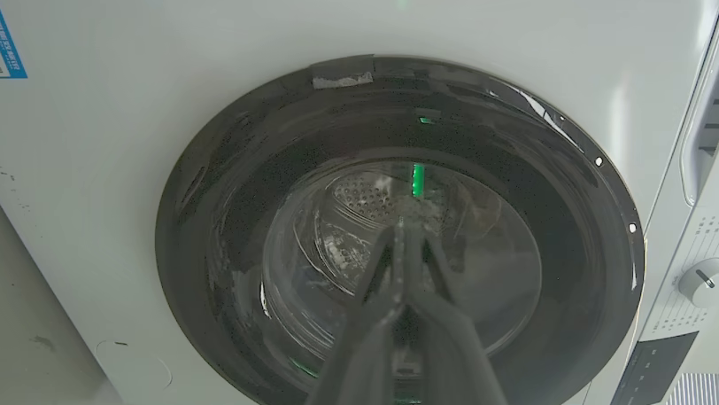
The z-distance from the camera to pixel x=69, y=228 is 529 millimeters.
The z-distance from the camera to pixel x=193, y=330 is 500 millimeters.
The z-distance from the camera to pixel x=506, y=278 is 482 millimeters.
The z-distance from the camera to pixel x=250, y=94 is 363 millimeters.
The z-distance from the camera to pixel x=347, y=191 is 489 millimeters.
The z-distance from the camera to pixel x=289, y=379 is 535 millimeters.
